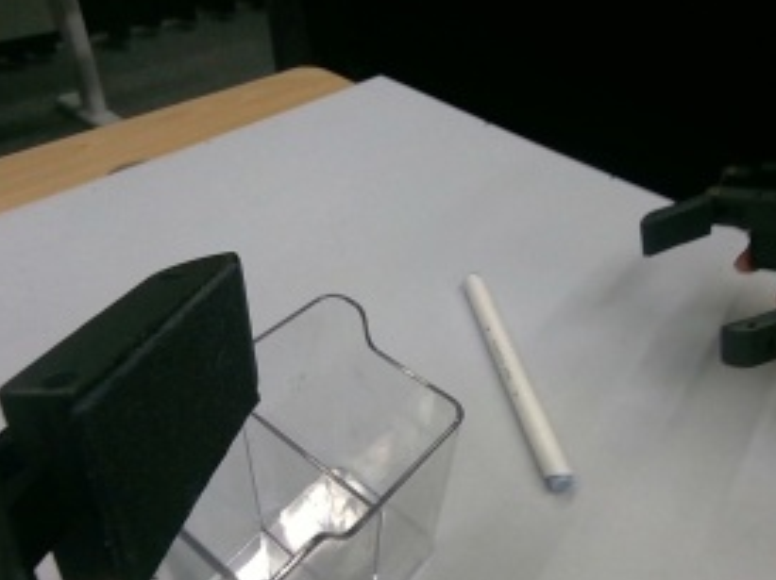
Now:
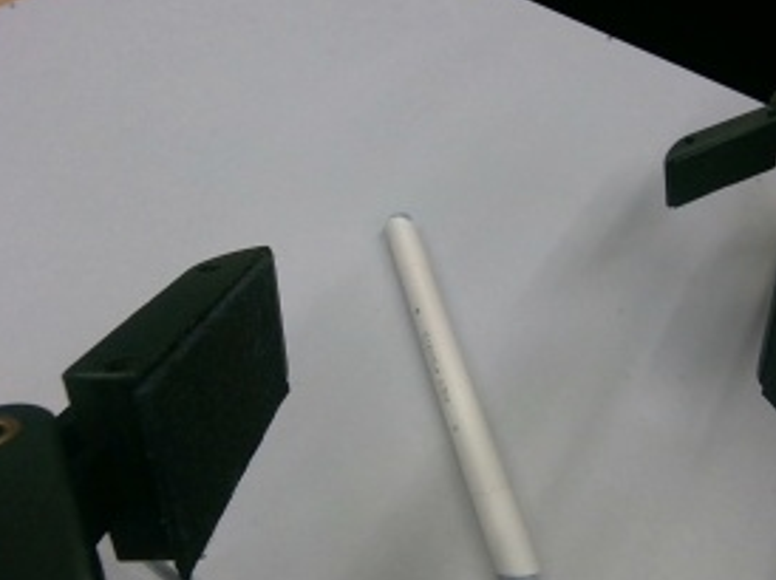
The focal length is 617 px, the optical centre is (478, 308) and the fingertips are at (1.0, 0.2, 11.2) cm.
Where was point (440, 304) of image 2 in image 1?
[502, 326]
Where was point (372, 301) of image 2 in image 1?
[454, 326]
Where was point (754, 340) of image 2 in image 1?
[711, 359]
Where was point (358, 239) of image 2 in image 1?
[443, 289]
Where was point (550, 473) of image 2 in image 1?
[575, 432]
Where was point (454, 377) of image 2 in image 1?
[514, 365]
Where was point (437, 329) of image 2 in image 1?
[502, 339]
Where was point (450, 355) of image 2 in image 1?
[511, 353]
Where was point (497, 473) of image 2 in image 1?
[543, 419]
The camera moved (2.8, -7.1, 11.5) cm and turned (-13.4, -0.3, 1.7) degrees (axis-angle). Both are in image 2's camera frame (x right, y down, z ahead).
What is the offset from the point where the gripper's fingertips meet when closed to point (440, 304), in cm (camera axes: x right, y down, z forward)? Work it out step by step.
Same point in image 1: (502, 326)
Lens distortion: small
Without the rotation = (502, 326) rotated by (13.4, 0.3, -1.7) degrees = (504, 179)
Parallax in y = 179 - 304 = -125 px
Pixels from centre = 179 - 308 = -129 px
Depth = (focal length × move down - pixels from centre × move ahead) / parallax = (617 × (-7.1) - (-129) × 11.5) / (-125) = (-4380.7 - (-1483.5)) / (-125) = -2897.2 / (-125) = 23.2 cm
Right of the camera = (x - centre x) × depth / focal length = (440 - 478) × 23.2 / 617 = -1.4 cm
Down from the camera = (y - centre y) × depth / focal length = (304 - 308) × 23.2 / 617 = -0.2 cm
Offset = (right, down, depth) - fingertips = (-1.4, -0.2, 23.2) - (1.0, 0.2, 11.2) = (-2.4, -0.4, 12.0) cm
Between the fingers? no
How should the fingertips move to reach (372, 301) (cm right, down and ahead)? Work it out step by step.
Same point in image 1: (454, 326)
Lens distortion: small
Without the rotation = (454, 326) rotated by (13.4, 0.3, -1.7) degrees = (455, 181)
Parallax in y = 181 - 301 = -120 px
Pixels from centre = 181 - 308 = -127 px
Depth = (focal length × move down - pixels from centre × move ahead) / parallax = (617 × (-7.1) - (-127) × 11.5) / (-120) = (-4380.7 - (-1460.5)) / (-120) = -2920.2 / (-120) = 24.3 cm
Right of the camera = (x - centre x) × depth / focal length = (372 - 478) × 24.3 / 617 = -4.2 cm
Down from the camera = (y - centre y) × depth / focal length = (301 - 308) × 24.3 / 617 = -0.3 cm
Offset = (right, down, depth) - fingertips = (-4.2, -0.3, 24.3) - (1.0, 0.2, 11.2) = (-5.2, -0.5, 13.1) cm
Between the fingers? no
